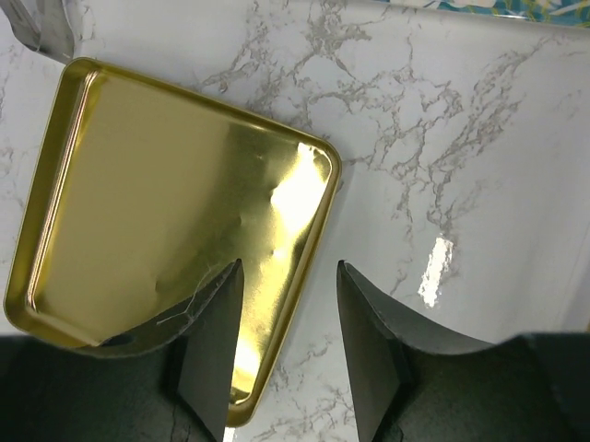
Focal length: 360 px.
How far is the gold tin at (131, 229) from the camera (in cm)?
22.2
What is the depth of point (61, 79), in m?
0.208
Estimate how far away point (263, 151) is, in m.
0.200
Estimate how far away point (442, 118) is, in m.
0.184
